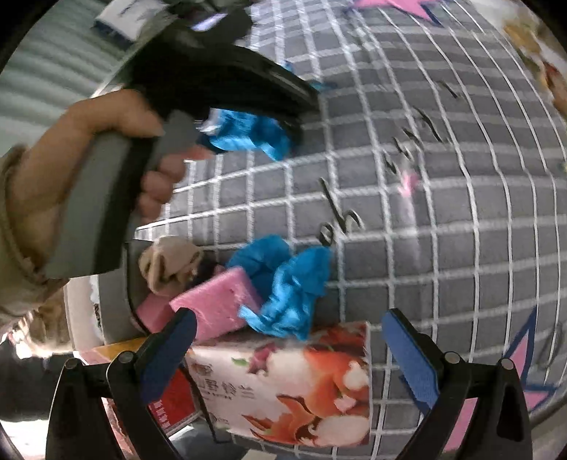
Of pixel (270, 51) and pixel (332, 389), the more remote from the camera is pixel (270, 51).
Of pixel (366, 363) and pixel (304, 195), the more remote from the camera is pixel (304, 195).
Of pixel (208, 284) and pixel (130, 125), the more remote from the camera is pixel (208, 284).
Relative to the camera, pixel (193, 230) sits at a depth of 25.1 cm.
